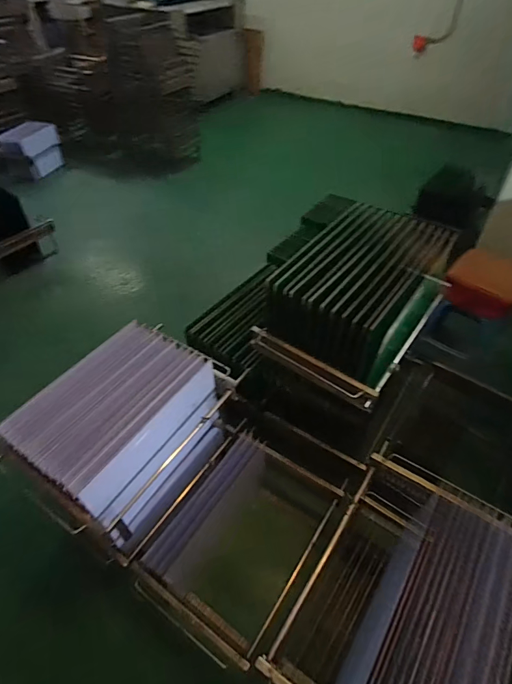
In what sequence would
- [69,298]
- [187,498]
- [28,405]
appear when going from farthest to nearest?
[69,298] > [187,498] > [28,405]

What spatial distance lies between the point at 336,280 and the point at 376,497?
699 millimetres

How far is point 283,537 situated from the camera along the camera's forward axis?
135.3 cm

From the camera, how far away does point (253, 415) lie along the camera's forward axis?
1.498m

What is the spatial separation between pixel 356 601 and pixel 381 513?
0.252m

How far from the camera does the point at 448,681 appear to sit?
63.2cm

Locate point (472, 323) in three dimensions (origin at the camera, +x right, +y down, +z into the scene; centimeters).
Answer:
(99.9, -8.3, 176.4)

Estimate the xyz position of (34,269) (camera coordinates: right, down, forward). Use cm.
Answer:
(-135.1, -43.8, 241.4)

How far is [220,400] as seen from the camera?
47.71 inches

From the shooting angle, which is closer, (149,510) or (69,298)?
(149,510)

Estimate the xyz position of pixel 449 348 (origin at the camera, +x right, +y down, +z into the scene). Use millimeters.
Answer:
(966, 37, 1910)

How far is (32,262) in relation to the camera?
7.896 feet

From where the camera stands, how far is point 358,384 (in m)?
1.010

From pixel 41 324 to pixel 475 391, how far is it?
91.88 inches

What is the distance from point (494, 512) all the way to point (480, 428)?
750 mm

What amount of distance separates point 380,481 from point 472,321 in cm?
96.8

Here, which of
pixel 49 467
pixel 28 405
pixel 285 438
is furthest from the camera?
pixel 285 438

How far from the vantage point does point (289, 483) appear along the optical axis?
4.467 ft

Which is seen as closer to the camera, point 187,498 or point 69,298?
point 187,498

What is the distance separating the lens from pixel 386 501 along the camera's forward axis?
3.908 ft

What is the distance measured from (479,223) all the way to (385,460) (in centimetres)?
207.9

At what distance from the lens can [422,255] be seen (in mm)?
1085

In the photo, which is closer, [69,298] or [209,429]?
[209,429]
